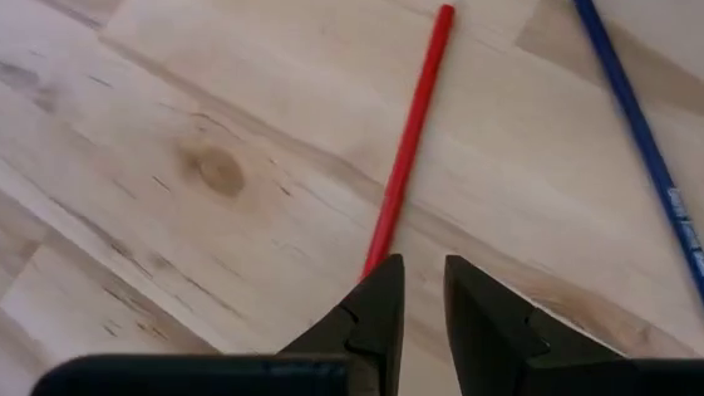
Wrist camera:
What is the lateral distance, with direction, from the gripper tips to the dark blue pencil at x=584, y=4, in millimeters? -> 73 millimeters to the right
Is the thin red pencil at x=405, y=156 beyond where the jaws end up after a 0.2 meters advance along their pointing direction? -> No
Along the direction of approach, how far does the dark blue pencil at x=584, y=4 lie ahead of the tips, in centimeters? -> Approximately 9.9 centimeters
